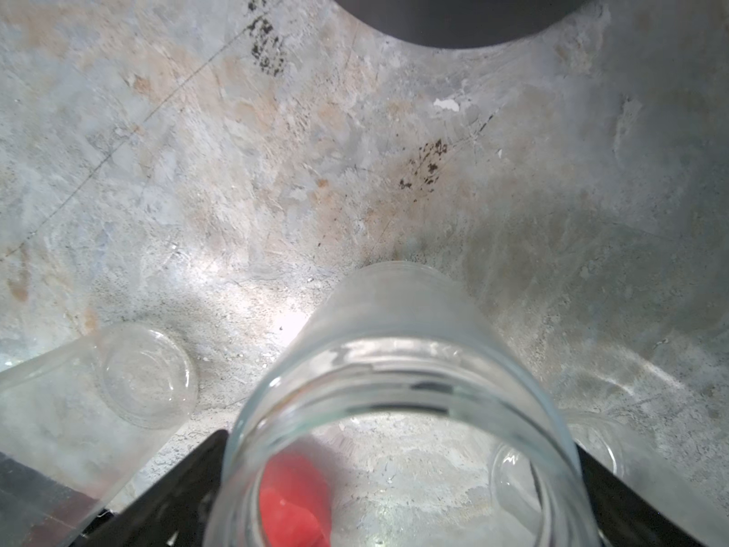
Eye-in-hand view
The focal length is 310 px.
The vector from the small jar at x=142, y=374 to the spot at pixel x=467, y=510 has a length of 19.9 centimetres.
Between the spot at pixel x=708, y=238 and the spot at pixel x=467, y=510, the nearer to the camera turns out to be the spot at pixel x=708, y=238.
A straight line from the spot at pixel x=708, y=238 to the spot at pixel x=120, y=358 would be 30.8 centimetres long.
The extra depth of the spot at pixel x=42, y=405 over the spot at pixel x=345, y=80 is 4.7 centimetres.
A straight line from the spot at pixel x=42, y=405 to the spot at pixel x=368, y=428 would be 18.8 centimetres long.
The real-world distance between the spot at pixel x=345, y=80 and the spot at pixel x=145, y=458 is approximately 22.6 centimetres.
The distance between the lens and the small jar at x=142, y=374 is 17.8 centimetres.
